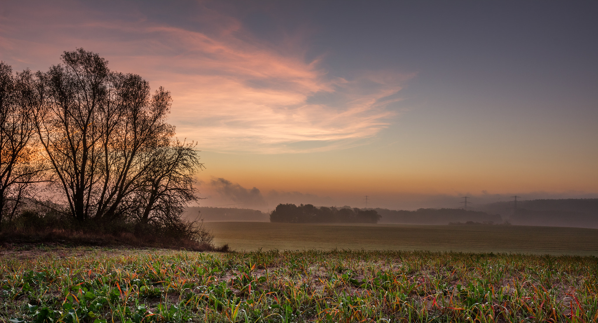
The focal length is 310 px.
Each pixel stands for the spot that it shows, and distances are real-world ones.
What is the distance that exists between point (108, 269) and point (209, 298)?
3.59 m

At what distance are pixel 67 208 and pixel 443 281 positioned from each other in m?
22.1

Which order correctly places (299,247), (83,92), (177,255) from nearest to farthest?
(177,255) < (83,92) < (299,247)

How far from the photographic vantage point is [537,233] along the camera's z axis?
2290 inches

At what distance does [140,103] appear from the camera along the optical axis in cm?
2222

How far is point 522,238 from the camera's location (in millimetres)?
47594

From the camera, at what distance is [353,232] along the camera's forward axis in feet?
178

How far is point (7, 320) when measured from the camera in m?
3.96

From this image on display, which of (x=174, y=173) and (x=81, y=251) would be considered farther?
(x=174, y=173)

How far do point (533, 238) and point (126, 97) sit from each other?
5741 centimetres

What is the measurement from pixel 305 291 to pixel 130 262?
5306 millimetres

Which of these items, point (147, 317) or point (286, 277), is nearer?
point (147, 317)

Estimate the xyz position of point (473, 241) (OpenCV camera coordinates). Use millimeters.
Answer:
(23407, 10775, 41500)

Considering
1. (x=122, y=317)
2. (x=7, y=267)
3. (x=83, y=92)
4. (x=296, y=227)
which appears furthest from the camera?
(x=296, y=227)

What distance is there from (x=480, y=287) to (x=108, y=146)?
22.6 meters

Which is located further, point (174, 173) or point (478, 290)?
point (174, 173)

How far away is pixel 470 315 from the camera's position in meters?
4.12

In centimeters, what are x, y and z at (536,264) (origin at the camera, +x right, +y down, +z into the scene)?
(603, 261, 788)

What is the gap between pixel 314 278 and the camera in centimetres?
598

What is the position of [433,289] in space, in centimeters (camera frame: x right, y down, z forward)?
(228, 217, 525)

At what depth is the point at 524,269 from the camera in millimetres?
6984

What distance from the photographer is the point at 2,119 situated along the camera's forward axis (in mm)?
18484

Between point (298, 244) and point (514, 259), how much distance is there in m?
24.8
